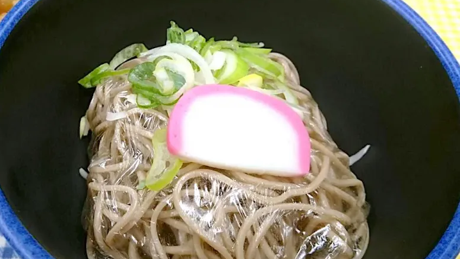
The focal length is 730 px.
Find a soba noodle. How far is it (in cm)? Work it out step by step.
Pixel: (219, 214)
Edge pixels: (89, 186), (367, 245)
Span in the image = √((367 − 89)² + (245 − 186)²) = 284 px
Actual span ≈ 10.5 cm
Depth = focal length × actual span / span in the image = 730 × 10.5 / 284 = 27.0 cm
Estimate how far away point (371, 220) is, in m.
0.285
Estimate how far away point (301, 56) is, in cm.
32.4
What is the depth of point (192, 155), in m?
0.264
